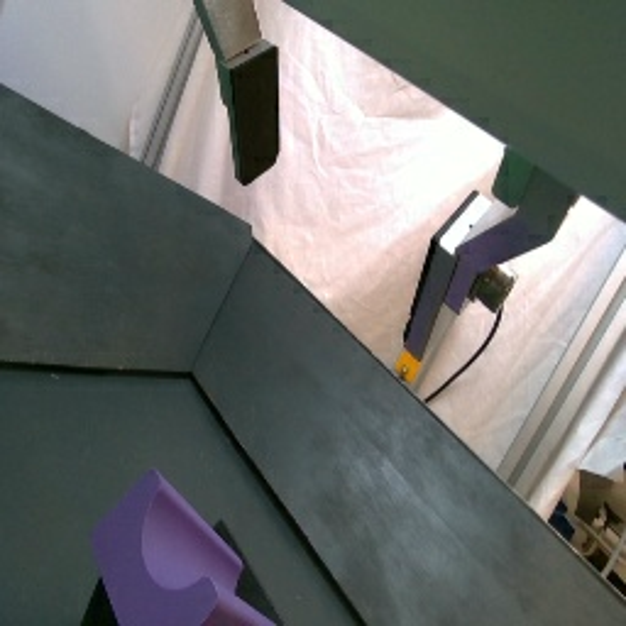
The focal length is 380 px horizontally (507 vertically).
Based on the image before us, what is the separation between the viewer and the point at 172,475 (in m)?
0.38

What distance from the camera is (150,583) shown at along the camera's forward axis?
0.517ft

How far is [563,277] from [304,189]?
1.421 feet

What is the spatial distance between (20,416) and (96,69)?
2.538ft

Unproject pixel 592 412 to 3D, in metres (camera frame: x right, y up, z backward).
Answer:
(0.348, -0.087, -0.459)

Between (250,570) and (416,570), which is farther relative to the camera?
(416,570)

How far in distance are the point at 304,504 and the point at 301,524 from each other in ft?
0.06

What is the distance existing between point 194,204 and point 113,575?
1.525ft

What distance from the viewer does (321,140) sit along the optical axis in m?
0.73

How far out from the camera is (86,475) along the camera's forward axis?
0.32m

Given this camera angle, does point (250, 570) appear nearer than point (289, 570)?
Yes

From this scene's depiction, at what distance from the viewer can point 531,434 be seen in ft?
1.60

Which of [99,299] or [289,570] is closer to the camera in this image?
[289,570]

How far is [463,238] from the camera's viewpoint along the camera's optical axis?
102mm

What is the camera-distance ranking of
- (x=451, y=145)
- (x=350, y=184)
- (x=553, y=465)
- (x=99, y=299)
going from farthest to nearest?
(x=350, y=184)
(x=451, y=145)
(x=553, y=465)
(x=99, y=299)

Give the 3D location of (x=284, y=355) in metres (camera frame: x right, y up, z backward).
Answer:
(-0.029, -0.042, -0.537)

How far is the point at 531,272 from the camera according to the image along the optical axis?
1.755ft

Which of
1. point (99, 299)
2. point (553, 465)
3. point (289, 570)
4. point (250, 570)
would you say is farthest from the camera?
point (553, 465)

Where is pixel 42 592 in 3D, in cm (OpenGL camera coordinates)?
(-16.6, -13.2, -24.0)

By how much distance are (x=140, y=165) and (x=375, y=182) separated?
38.7 centimetres

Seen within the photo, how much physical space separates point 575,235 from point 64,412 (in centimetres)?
63.1

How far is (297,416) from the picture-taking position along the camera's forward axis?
0.49 metres

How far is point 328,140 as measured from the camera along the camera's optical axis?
28.53 inches
